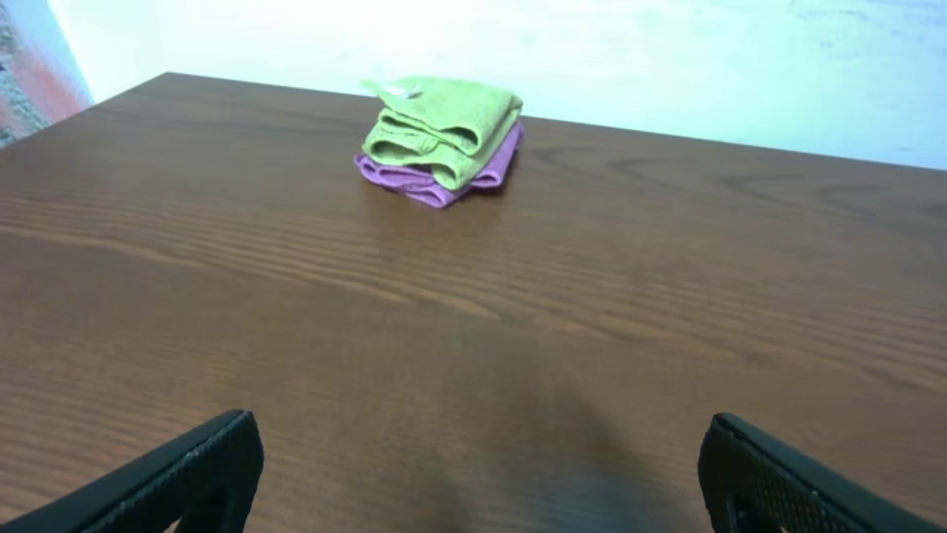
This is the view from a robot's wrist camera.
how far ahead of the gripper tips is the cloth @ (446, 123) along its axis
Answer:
34.9 cm.
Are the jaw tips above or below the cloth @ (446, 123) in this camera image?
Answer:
Below.
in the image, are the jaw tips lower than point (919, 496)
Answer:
Nope.
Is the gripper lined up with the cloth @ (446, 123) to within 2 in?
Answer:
yep
